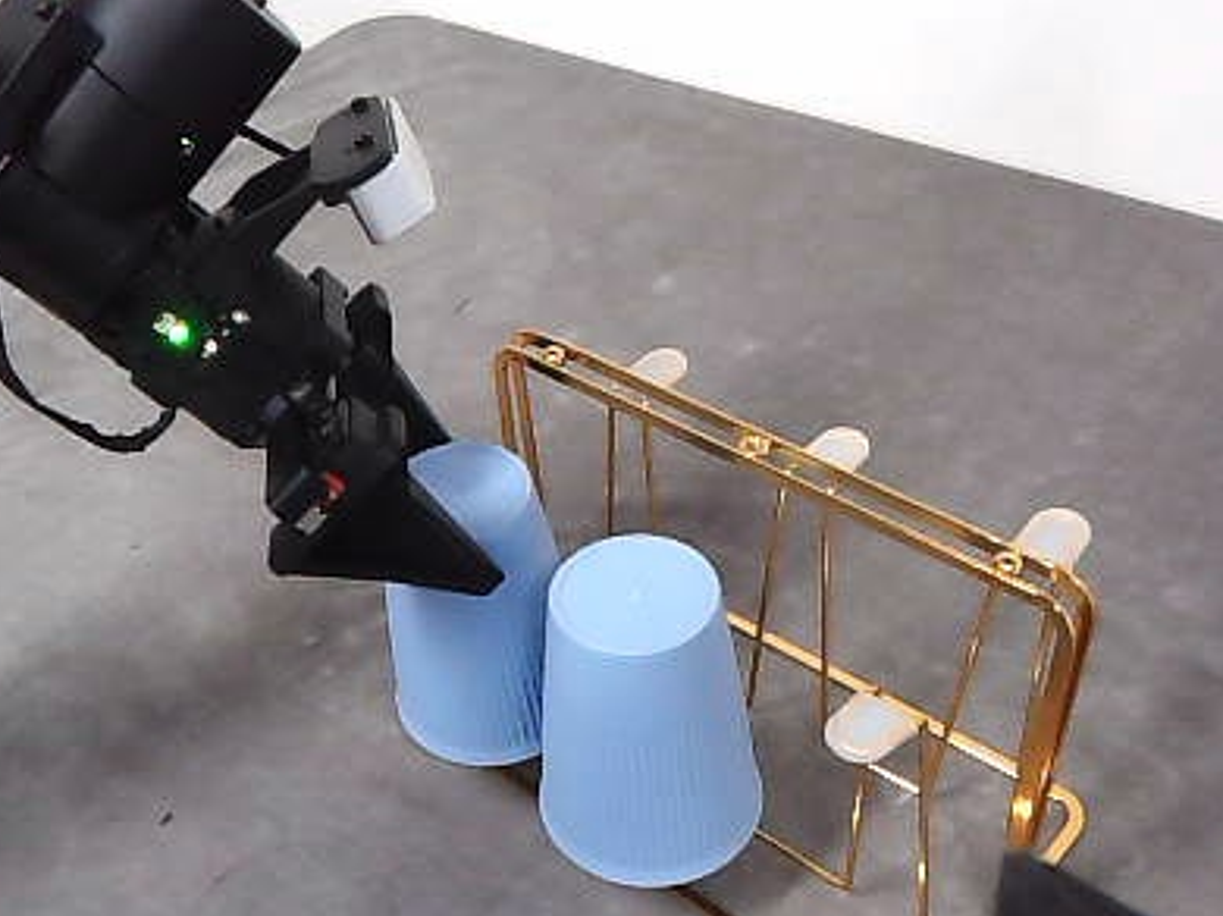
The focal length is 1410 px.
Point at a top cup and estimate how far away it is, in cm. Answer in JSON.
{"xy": [468, 650], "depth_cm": 51.5}
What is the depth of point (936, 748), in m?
0.561
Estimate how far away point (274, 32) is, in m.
0.391
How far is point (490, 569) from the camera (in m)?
0.490
